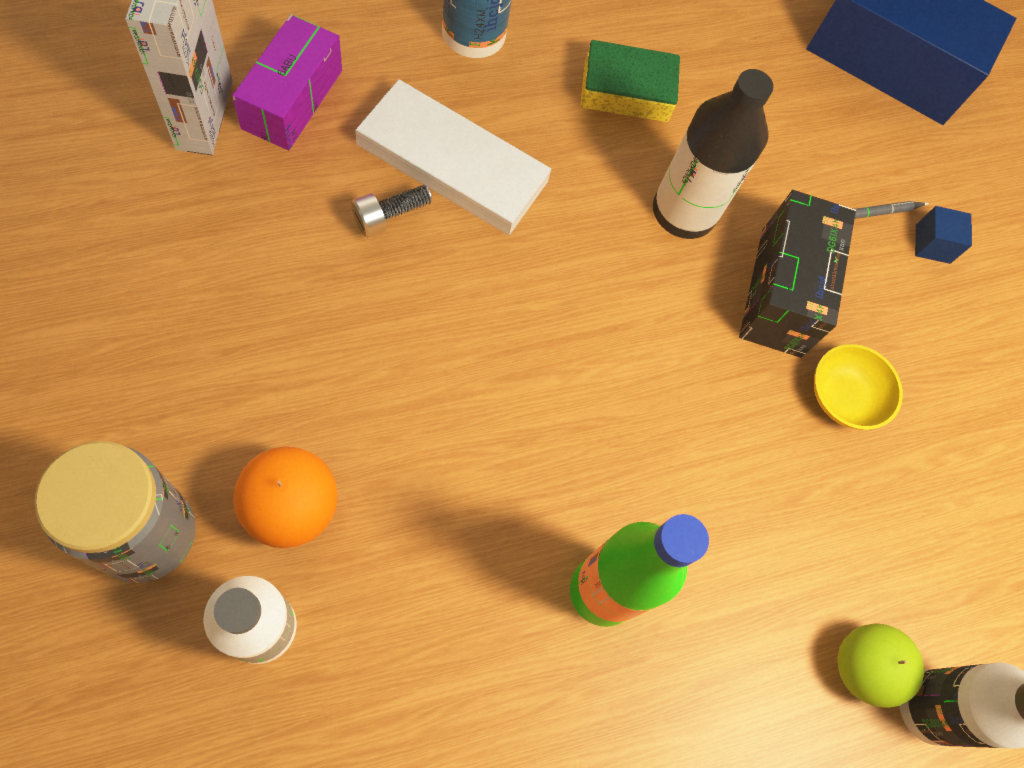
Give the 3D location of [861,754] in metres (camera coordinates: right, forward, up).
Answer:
(0.289, 0.743, -0.306)

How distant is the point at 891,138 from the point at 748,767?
666 mm

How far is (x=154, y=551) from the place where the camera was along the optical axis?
0.658 meters

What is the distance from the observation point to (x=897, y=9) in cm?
93.0

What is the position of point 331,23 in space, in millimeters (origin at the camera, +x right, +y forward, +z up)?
(-189, 941, 377)

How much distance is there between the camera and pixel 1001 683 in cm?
65.8

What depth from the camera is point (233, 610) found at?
0.614 metres

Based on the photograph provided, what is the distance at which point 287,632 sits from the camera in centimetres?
67.9

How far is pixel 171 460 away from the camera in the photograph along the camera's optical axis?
0.760m

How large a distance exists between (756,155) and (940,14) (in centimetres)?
33.7

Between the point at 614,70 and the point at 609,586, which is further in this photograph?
the point at 614,70

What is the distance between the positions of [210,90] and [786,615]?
0.701 meters

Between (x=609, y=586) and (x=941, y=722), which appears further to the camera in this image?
(x=941, y=722)

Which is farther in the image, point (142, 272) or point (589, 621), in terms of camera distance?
point (142, 272)

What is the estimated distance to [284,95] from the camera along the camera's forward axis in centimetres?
84.1

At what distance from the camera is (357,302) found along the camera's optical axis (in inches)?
32.76

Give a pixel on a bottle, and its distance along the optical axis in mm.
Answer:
[637,569], 601 mm

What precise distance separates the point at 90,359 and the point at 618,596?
497mm
